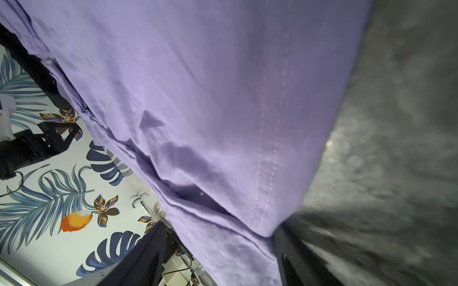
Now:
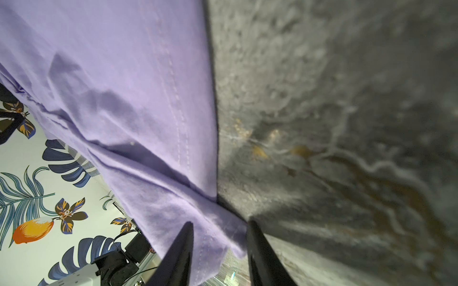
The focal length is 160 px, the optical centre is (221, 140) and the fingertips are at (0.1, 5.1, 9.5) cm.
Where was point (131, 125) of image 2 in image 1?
[204, 184]
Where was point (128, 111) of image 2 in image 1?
[203, 171]
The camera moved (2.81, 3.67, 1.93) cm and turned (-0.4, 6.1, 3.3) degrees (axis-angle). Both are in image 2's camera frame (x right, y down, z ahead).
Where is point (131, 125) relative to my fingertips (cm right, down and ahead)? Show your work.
Match in image 1: (204, 184)
Lens distortion: small, but non-square pixels can throw off triangulation
Depth: about 8.3 cm
Right of the camera = (x - centre x) * depth / focal length = (131 - 221) * 8.3 / 160 = -4.7 cm
Down from the camera = (y - centre y) * depth / focal length = (125 - 140) * 8.3 / 160 = -0.8 cm
Offset = (right, down, depth) - fingertips = (-4.7, -0.8, 8.3) - (0.1, 5.1, 9.5) = (-4.8, -5.9, -1.2) cm
Between the fingers? no
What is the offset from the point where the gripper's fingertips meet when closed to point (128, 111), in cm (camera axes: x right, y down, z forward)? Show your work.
Match in image 1: (203, 171)
Lens distortion: small
With the camera's turn undone = (203, 171) rotated by (0.4, -6.1, -3.3) degrees = (187, 172)
Disparity in y = 172 - 111 = 61 px
Pixels from centre = 172 - 140 = 32 px
Depth = (focal length * move down - pixels from centre * move ahead) / disparity = (160 * 3.67 - 32 * 1.93) / 61 = (587.2 - 61.76) / 61 = 525.44 / 61 = 8.6 cm
Right of the camera: about -5.0 cm
Down from the camera: about -1.4 cm
Offset = (right, down, depth) - fingertips = (-5.0, -1.4, 8.6) - (0.1, 5.1, 9.5) = (-5.1, -6.5, -0.9) cm
Between the fingers? no
